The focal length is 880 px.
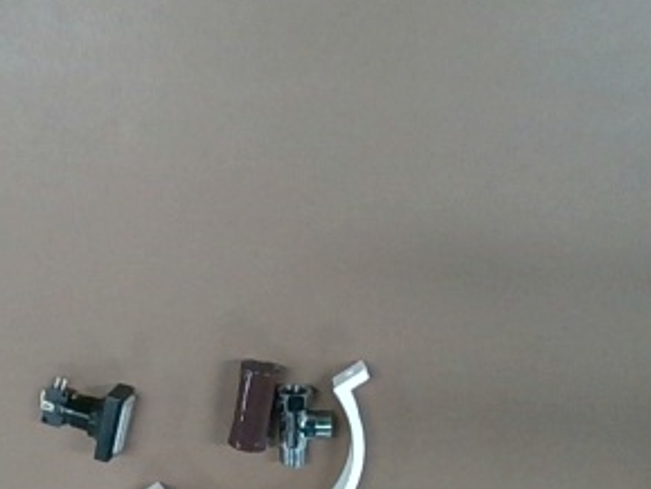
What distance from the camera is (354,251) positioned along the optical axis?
2.036ft

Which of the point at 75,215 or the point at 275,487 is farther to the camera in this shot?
the point at 275,487

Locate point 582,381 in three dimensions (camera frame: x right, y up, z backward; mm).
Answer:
(181, -100, -652)

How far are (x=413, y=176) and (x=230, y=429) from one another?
0.22 meters

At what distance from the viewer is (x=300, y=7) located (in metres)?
0.59

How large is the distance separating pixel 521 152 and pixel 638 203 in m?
0.09

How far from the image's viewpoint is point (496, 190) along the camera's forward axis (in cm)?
62.5

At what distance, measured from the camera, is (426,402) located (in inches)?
25.28

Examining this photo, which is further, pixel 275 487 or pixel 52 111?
pixel 275 487

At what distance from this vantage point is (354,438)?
616 mm

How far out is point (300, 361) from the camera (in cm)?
62.8

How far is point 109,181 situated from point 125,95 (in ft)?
0.19

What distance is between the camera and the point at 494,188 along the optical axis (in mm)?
625

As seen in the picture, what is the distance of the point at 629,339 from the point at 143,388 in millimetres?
347

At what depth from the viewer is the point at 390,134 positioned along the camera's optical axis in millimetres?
612

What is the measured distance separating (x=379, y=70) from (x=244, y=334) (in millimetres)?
199

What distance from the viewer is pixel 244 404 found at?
604mm

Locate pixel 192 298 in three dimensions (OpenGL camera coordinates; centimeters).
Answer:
(-9.4, -3.8, -61.3)

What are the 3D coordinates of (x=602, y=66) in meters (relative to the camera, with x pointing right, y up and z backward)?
(0.176, 0.113, -0.621)

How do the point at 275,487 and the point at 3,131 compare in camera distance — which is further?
the point at 275,487

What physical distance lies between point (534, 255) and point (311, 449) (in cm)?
20.7
